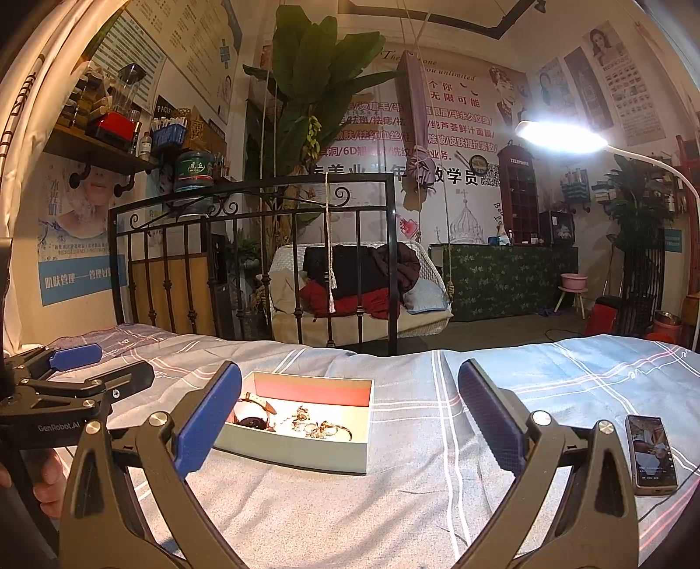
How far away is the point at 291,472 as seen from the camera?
0.780ft

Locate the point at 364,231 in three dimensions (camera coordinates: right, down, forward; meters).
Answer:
(0.151, -0.511, 2.644)

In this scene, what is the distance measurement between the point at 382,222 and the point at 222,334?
2042 millimetres

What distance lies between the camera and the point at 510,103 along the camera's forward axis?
2539mm

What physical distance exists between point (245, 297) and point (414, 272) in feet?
4.842

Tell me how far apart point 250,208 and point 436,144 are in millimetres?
2114

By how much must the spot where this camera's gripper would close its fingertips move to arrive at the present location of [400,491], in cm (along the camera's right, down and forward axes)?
(4.9, 16.4, 6.8)

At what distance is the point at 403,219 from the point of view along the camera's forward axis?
2.663m

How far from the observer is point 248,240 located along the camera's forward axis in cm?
230.2

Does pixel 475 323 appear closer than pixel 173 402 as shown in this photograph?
No

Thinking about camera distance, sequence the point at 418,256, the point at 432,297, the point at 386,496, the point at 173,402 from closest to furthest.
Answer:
the point at 386,496 → the point at 173,402 → the point at 432,297 → the point at 418,256

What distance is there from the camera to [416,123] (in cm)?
226.0

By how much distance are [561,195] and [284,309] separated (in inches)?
133.27

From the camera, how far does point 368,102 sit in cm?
251.0

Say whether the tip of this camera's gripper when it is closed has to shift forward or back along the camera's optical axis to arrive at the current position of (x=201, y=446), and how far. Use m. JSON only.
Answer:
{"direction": "back", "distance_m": 0.061}

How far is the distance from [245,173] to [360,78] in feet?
4.570

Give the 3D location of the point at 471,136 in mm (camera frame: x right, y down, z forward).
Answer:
(1439, -1716, 2597)

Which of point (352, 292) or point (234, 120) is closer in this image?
point (352, 292)

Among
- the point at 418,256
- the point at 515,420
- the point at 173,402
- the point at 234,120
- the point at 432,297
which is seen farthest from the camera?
the point at 234,120

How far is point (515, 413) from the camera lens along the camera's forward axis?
6.8 cm

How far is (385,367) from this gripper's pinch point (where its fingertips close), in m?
0.400

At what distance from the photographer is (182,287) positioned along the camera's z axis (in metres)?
0.938

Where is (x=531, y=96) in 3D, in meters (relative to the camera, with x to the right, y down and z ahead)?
(2.637, -2.694, 2.504)

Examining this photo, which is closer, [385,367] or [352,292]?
[385,367]

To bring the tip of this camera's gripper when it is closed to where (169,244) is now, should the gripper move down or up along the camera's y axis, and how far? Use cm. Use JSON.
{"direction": "up", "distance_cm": 19.7}

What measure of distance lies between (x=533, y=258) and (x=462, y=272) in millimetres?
892

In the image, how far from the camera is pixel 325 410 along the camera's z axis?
14.72 inches
